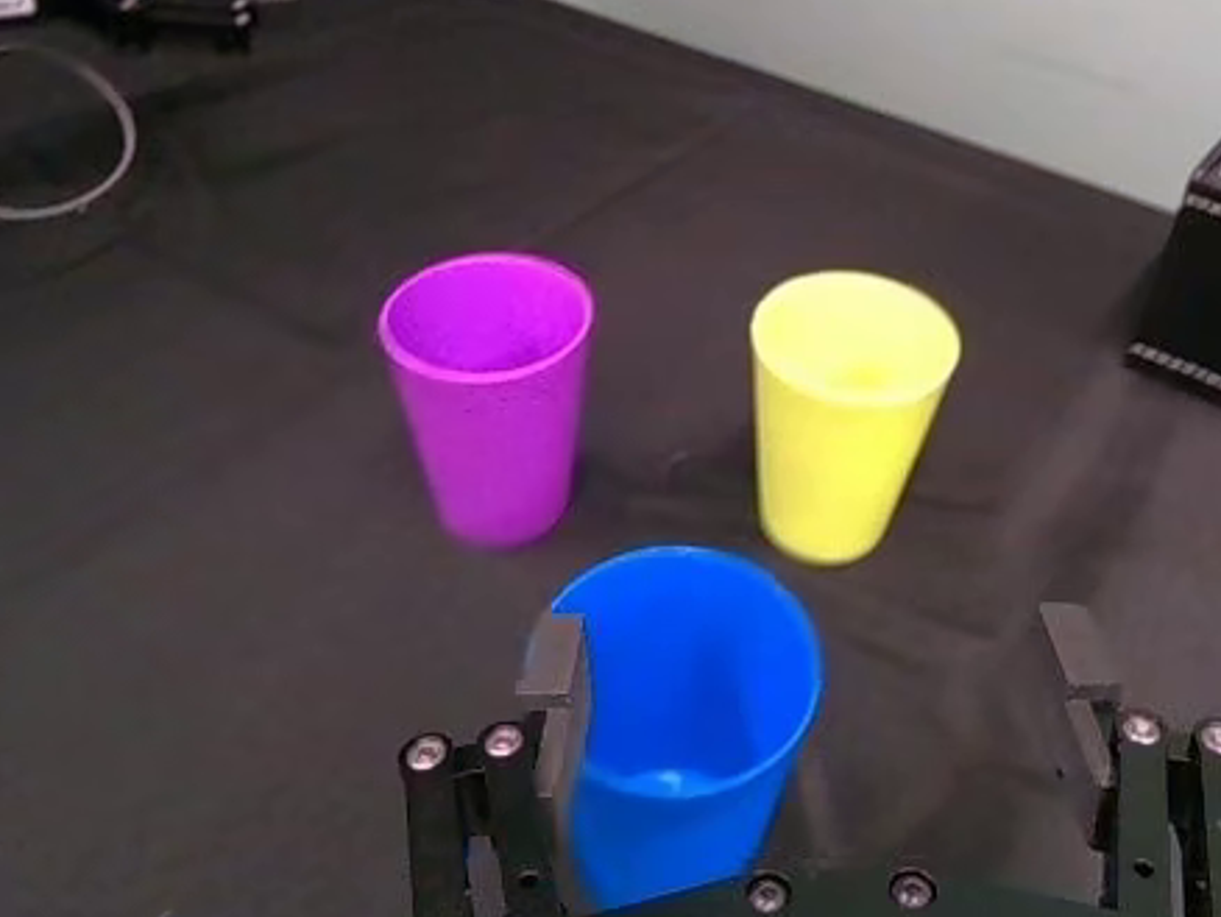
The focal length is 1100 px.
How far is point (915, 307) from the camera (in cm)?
35.6
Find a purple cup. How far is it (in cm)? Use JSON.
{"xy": [486, 333], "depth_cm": 37.2}
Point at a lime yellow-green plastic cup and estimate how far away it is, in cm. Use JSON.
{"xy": [857, 349], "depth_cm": 37.2}
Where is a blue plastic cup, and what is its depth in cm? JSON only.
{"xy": [703, 648], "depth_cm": 28.2}
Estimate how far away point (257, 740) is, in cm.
30.4
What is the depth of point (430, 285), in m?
0.352
